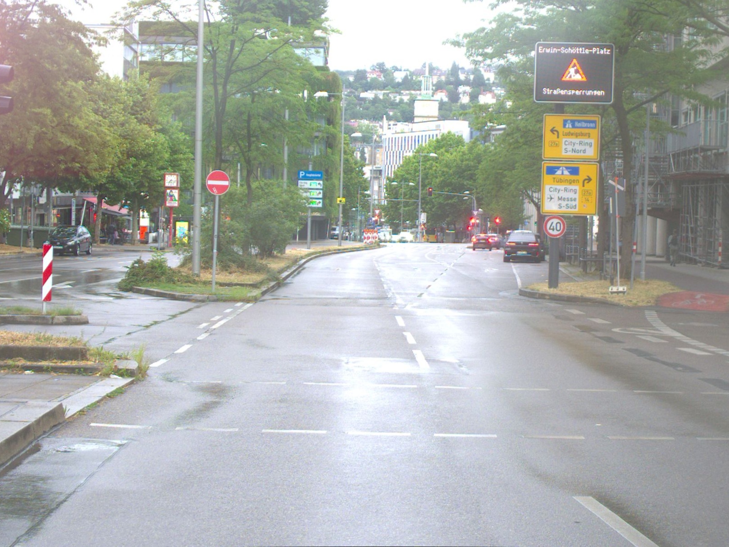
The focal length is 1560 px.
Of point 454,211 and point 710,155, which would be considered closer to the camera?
point 454,211

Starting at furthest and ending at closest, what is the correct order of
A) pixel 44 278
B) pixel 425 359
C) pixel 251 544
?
pixel 44 278 → pixel 425 359 → pixel 251 544

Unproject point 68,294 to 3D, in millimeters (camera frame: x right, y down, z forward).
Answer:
(-5205, 362, 27437)

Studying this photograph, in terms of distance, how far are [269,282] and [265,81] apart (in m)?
15.5

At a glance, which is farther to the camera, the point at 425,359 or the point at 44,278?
the point at 44,278

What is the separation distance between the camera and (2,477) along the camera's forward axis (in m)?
10.1

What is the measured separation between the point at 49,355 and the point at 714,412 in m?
7.14

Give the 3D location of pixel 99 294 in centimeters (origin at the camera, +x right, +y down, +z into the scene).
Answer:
(-476, 37, 2801)

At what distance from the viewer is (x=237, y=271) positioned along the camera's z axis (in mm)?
45740

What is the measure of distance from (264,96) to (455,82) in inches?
628

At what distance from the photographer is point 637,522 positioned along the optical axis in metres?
8.77

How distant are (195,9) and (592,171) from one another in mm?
13081

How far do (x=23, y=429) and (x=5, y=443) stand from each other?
1.79 ft

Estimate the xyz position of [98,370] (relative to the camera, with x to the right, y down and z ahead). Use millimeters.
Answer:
(-2823, 1026, 16608)

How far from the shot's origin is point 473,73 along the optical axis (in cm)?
4166

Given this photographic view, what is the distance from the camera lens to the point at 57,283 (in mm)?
27365

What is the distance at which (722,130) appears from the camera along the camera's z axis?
7625cm

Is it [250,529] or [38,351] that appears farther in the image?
[38,351]

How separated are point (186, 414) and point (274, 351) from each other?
7564mm

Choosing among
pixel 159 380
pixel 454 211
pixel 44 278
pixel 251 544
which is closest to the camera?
pixel 251 544

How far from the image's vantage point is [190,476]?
403 inches

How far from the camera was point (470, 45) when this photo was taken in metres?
48.1

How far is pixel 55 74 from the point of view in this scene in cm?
7061
